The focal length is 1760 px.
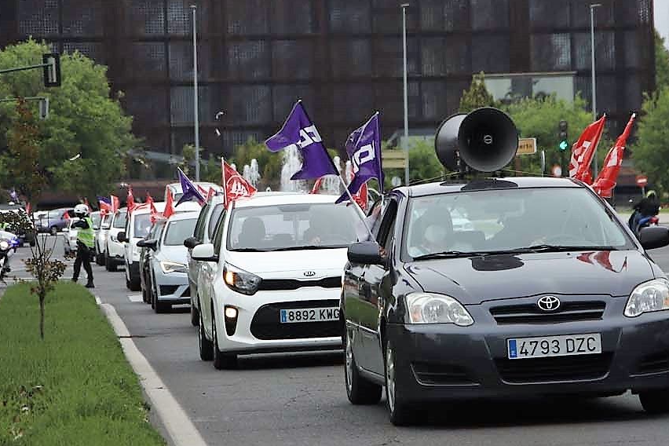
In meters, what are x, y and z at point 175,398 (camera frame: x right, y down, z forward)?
(-1.26, 1.39, 13.98)

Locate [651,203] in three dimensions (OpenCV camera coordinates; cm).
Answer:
(625, -38, 3485)

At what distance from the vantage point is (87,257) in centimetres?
3938

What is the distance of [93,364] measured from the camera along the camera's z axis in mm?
14664

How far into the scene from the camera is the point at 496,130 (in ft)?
46.0

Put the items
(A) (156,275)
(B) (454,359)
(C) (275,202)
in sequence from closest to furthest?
(B) (454,359), (C) (275,202), (A) (156,275)

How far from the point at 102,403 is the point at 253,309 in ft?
17.0

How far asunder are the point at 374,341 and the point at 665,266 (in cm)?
2950

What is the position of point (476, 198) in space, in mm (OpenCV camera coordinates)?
(964, -168, 12005)

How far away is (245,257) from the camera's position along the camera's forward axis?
56.4 feet

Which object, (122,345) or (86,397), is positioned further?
(122,345)

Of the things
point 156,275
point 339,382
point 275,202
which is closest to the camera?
point 339,382

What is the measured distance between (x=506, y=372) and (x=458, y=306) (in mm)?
480

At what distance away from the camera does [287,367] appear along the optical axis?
16.9 metres

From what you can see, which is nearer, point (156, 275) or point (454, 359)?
point (454, 359)

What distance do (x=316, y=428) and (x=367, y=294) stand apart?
101 cm

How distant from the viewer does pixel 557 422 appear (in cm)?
1093

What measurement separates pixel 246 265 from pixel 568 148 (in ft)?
113

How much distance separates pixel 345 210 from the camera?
18235 millimetres

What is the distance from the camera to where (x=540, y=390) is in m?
10.5

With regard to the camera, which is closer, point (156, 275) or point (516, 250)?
point (516, 250)

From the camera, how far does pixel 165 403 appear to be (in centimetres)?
1352

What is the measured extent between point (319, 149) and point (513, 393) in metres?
17.2
